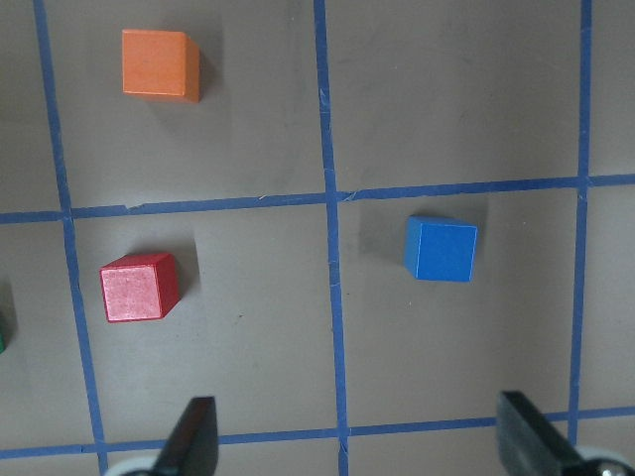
Give me the range from the camera to pixel x=514, y=258. Give it in meters. Leave out the unit.
0.440

Quick one: pixel x=197, y=336 nearer the lens than pixel x=501, y=427? Write 1 for yes and 0 for no.
0

What's the straight distance from pixel x=65, y=217 over to pixel x=461, y=333? Give it in meters. Leave out the unit.
0.392

Distance of pixel x=461, y=333 from the lens? Give it in meters. Leave out the unit.
0.451

Distance of pixel x=617, y=94 from the lens? Give it in meters. Leave out the unit.
0.417

How far away from the viewer does pixel x=65, y=217 sit? Give it in meters. Leave out the unit.
0.424

